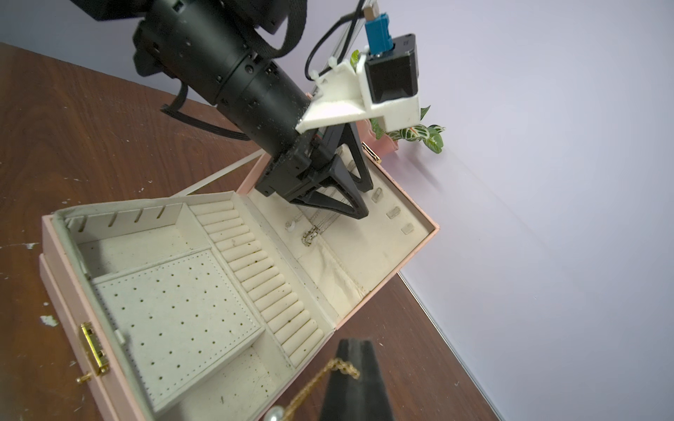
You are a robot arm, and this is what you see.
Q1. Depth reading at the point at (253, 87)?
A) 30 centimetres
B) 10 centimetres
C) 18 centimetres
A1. C

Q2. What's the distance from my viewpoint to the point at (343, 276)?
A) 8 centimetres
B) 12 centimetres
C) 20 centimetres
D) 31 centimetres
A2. D

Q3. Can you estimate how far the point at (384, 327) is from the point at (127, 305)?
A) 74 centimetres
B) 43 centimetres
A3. B

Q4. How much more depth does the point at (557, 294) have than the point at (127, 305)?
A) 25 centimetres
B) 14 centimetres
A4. A

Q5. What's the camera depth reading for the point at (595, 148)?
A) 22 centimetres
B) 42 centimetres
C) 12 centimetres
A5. B

